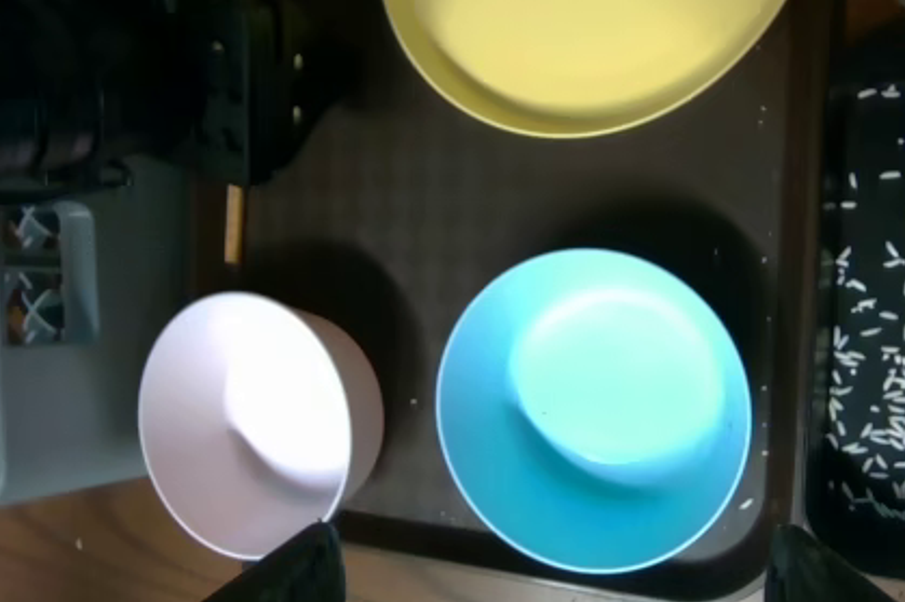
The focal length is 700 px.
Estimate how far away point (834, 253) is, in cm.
27.2
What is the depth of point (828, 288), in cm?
27.3
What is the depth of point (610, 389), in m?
0.30
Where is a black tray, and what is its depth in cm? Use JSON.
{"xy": [420, 199], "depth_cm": 32.8}
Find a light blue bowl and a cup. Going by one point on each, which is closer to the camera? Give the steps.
Light blue bowl: pixel (592, 387), depth ≈ 29.9 cm
Cup: pixel (262, 411), depth ≈ 36.2 cm
Compare the depths: 29.9 < 36.2
Answer: light blue bowl
